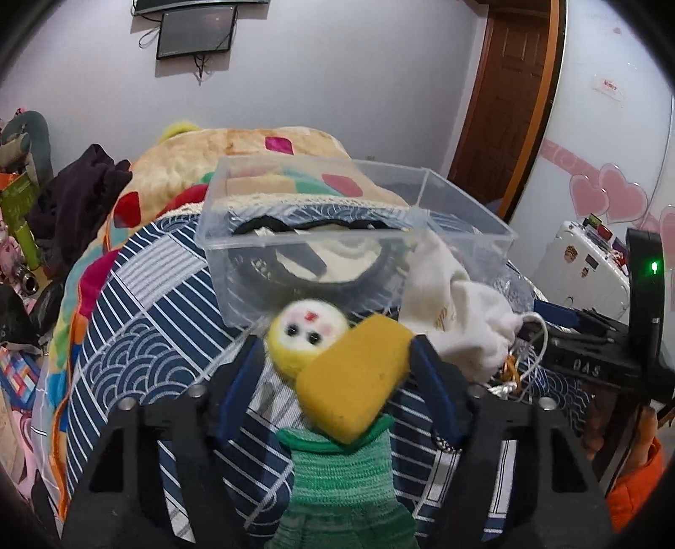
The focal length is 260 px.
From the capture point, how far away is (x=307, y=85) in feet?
4.029

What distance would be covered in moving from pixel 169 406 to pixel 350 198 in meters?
0.309

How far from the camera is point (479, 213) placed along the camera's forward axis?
0.234 meters

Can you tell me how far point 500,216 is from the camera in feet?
3.758

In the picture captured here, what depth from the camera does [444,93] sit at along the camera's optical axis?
1.600 metres

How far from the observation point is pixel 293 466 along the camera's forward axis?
9.6 cm

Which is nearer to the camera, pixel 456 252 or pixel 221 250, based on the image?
pixel 221 250

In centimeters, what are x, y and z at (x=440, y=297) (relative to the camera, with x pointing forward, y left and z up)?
(14.1, -5.9, -1.4)

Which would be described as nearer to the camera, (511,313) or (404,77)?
(511,313)

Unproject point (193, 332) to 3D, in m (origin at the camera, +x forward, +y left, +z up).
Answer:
(0.153, 0.098, -0.040)

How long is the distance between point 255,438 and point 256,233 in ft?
0.436

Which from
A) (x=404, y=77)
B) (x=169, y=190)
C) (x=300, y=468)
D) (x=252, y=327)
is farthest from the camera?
(x=404, y=77)

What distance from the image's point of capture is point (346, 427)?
9.3 cm

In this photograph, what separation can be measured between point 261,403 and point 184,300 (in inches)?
3.86

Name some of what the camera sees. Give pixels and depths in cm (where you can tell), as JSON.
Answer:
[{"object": "wooden door", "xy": [506, 97], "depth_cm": 132.1}, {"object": "white drawstring pouch", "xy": [460, 313], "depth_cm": 13.1}, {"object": "colourful blanket", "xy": [236, 152]}, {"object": "yellow sponge", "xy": [357, 382], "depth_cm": 10.6}, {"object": "clear plastic box", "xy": [295, 245]}, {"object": "black-and-cream cloth", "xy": [333, 258], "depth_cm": 14.7}]

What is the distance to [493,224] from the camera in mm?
218

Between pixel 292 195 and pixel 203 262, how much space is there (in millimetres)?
160

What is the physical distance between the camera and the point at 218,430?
0.195ft
